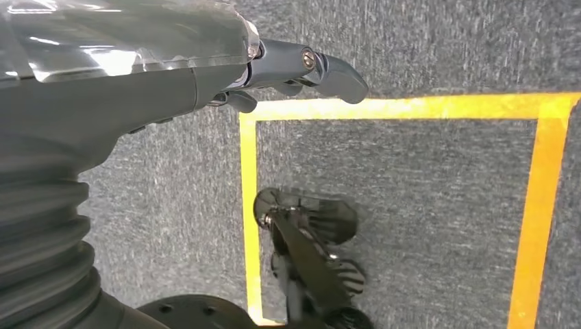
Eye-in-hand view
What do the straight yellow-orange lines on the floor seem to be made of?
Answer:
Adhesive tape
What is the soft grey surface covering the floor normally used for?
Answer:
It covers a floor to make it softer and quieter to walk on.
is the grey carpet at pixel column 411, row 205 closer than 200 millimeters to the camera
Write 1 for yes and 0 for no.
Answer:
0
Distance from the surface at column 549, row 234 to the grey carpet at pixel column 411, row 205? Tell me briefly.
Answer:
Approximately 172 millimeters.
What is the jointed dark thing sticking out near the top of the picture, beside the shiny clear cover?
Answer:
A robotic finger
